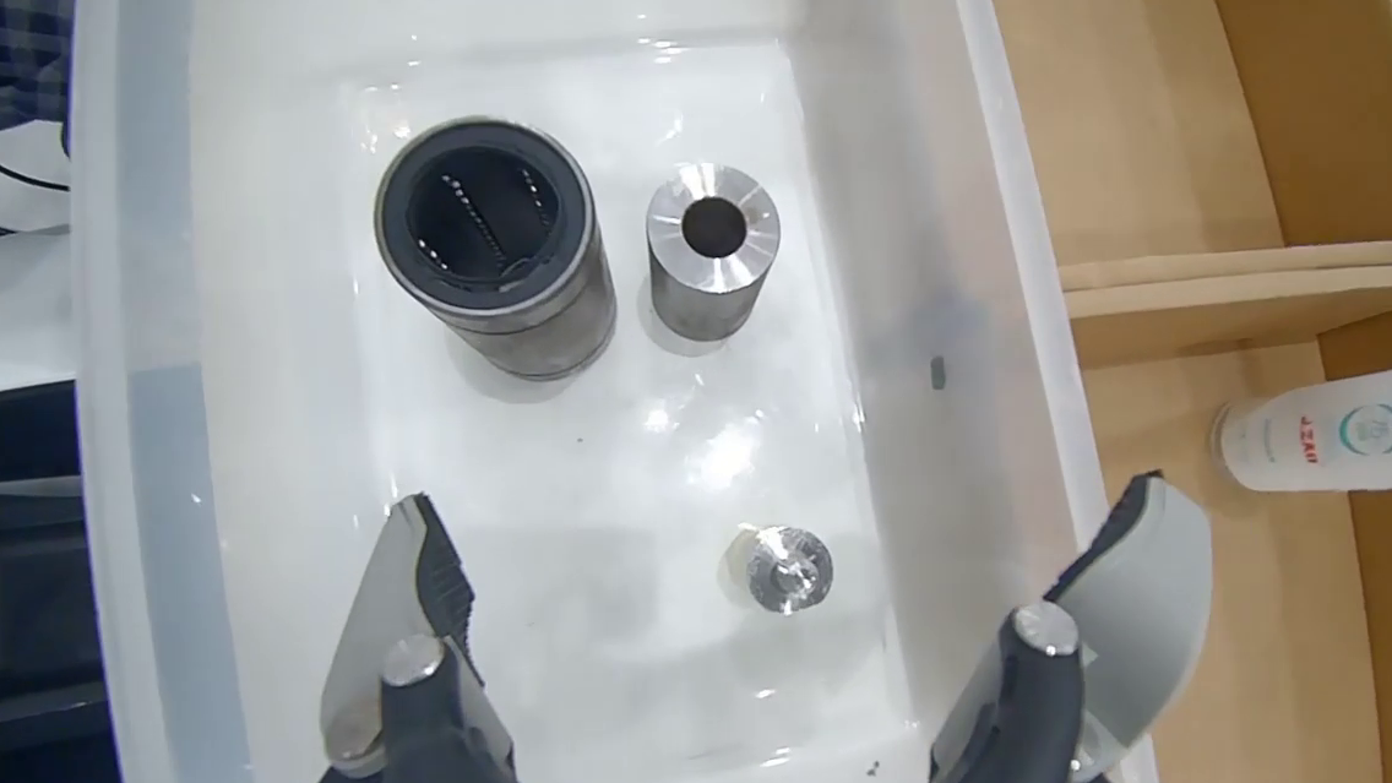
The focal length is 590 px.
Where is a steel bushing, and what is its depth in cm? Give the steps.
Position in the image: (708, 261)
Opposite edges: (650, 257), (779, 245)
Size in the image = √((779 − 650)² + (257 − 245)²) = 130 px
Real size ≈ 3.6 cm
Distance = focal length × real size ÷ size in the image = 590 × 3.6 ÷ 130 = 16.3 cm
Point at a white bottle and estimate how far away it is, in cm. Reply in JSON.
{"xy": [1379, 438], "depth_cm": 17.5}
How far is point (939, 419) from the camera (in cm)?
17.3
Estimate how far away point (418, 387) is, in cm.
19.8
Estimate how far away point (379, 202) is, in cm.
13.3
